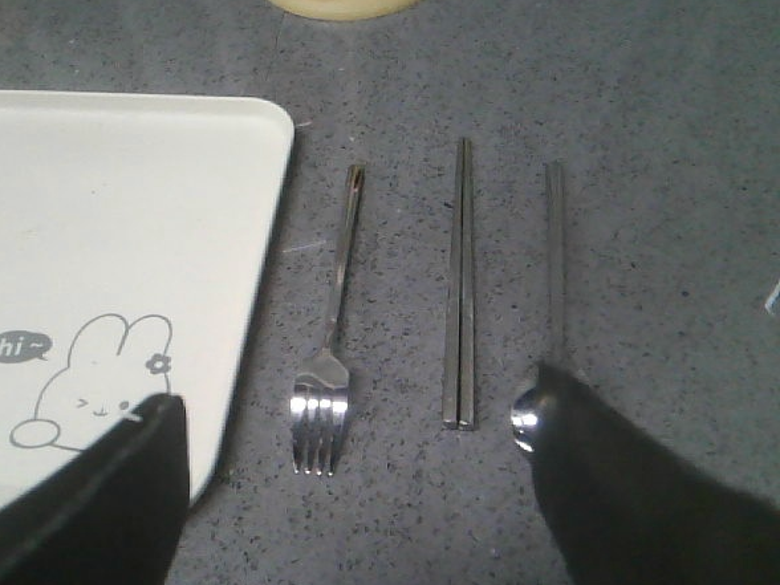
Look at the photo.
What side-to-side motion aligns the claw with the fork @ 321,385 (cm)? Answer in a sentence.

The side-to-side move that centers the gripper on the fork @ 321,385 is 1.8 cm to the left.

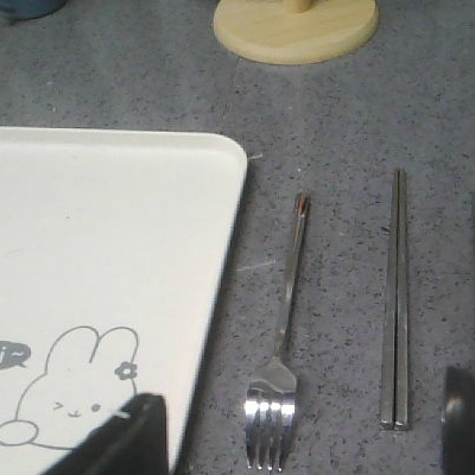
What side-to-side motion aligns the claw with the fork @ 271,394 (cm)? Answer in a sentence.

The side-to-side move that centers the gripper on the fork @ 271,394 is 1.8 cm to the left.

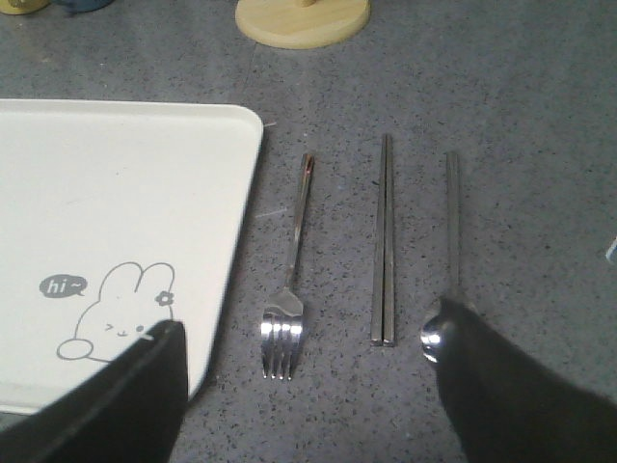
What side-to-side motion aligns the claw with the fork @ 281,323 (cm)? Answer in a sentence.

The side-to-side move that centers the gripper on the fork @ 281,323 is 1.9 cm to the left.

